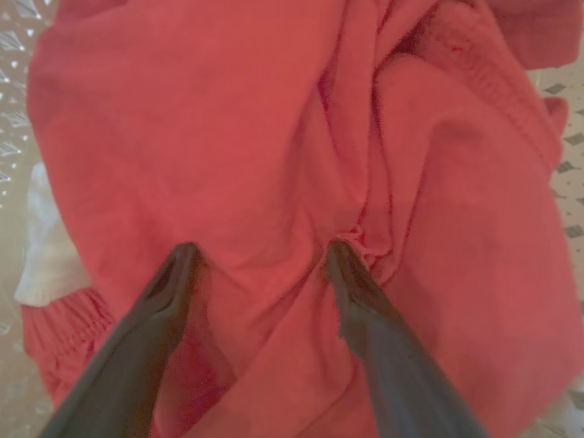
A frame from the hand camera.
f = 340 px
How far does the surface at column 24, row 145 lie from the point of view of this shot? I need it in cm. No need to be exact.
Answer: 12 centimetres.
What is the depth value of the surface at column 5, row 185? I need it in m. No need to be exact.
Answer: 0.12 metres.
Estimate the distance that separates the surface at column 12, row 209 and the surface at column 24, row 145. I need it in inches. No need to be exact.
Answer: 1 inch.
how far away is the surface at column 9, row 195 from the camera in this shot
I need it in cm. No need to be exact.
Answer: 12 centimetres.
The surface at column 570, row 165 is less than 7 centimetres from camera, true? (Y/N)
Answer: N.
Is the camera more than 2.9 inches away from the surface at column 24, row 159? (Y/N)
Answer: Y.
